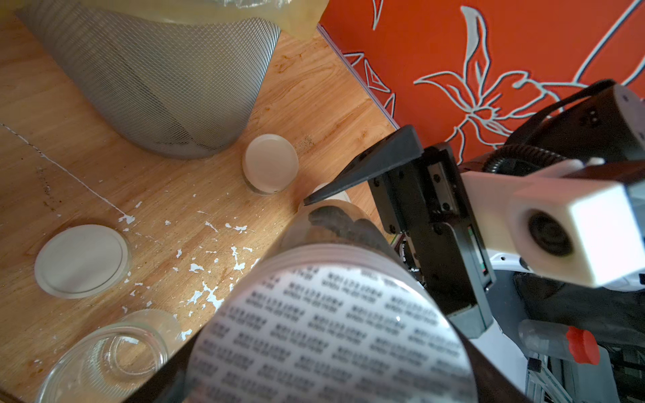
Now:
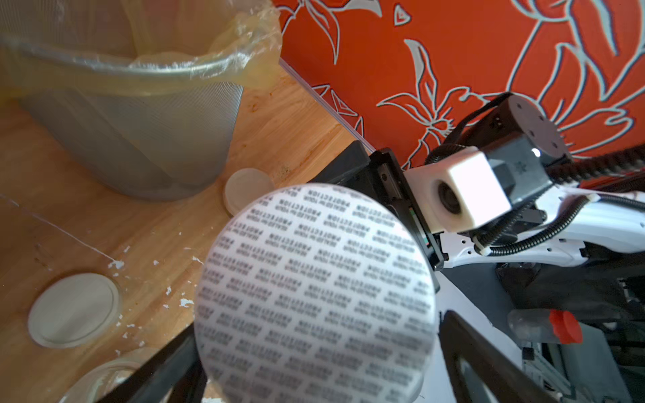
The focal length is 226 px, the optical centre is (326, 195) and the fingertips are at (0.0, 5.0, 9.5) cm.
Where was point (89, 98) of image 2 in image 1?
[99, 16]
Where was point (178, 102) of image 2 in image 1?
[206, 40]
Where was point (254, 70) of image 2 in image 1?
[298, 8]
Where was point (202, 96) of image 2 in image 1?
[234, 35]
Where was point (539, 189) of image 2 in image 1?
out of view
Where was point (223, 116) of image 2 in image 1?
[252, 67]
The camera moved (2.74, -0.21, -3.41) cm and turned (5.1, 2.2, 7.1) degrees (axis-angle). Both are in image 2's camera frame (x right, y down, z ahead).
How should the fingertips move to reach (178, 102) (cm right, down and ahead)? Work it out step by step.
In image 1: (206, 40)
Lens distortion: small
With the camera's turn undone = (206, 40) rotated by (-5.1, -2.2, -7.1) degrees = (185, 81)
Disparity in y = 81 − 102 = -21 px
Pixels from centre = 81 − 195 = -114 px
Depth = (focal length × move down − pixels from centre × move ahead) ÷ disparity = (226 × (-0.21) − (-114) × (-3.41)) ÷ (-21) = (-47.46 − 388.74) ÷ (-21) = -436.2 ÷ (-21) = 20.8 cm
Right of the camera ≈ -13.6 cm
Down from the camera ≈ -7.9 cm
Offset = (right, down, depth) − fingertips = (-13.6, -7.9, 20.8) − (0.0, 5.0, 9.5) = (-13.6, -12.9, 11.3) cm
If I closed now, would that point be between the fingertips? no
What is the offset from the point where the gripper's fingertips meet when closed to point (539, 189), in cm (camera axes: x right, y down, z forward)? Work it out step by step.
In image 1: out of view, so can't triangulate
Depth ≈ 11.6 cm
Right of the camera = (x − centre x) × depth ÷ focal length = (539 − 326) × 11.6 ÷ 226 = 10.9 cm
Down from the camera = (y − centre y) × depth ÷ focal length = (189 − 195) × 11.6 ÷ 226 = -0.3 cm
Offset = (right, down, depth) − fingertips = (10.9, -0.3, 11.6) − (0.0, 5.0, 9.5) = (10.9, -5.3, 2.1) cm
If I closed now, would that point be between the fingertips? no
